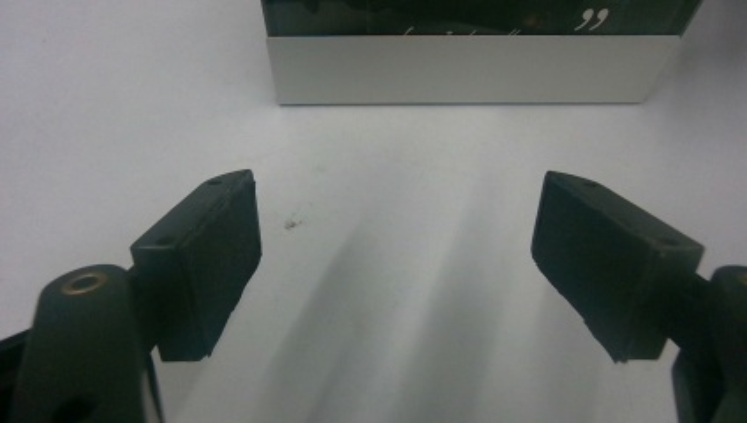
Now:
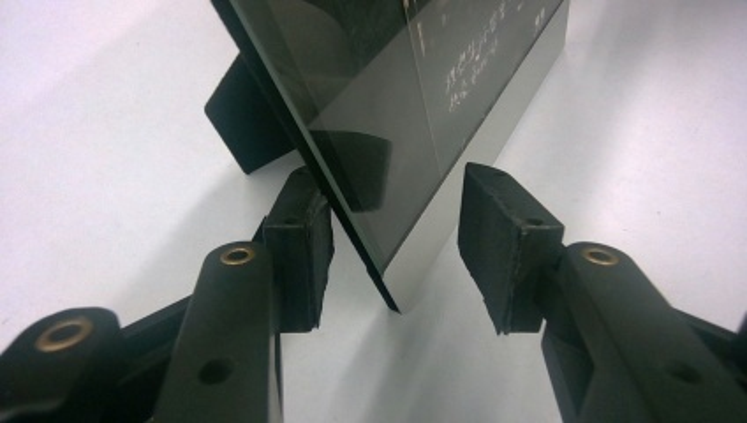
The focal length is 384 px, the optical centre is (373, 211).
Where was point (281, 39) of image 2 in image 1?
moved
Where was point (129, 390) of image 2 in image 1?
on the gripper
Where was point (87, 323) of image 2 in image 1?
on the gripper
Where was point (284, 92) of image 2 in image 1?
moved
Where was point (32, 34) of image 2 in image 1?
out of view
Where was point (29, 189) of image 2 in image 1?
out of view
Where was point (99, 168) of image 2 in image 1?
out of view
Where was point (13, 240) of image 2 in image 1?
out of view
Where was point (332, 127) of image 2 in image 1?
moved
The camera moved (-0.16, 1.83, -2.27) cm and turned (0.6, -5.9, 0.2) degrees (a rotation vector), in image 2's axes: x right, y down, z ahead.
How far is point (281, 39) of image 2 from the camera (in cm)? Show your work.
In image 1: it moved, so can't triangulate
Estimated depth ≈ 6.0 cm
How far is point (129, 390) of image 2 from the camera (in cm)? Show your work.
In image 1: it moves with the camera, so can't triangulate
Estimated depth ≈ 6.0 cm
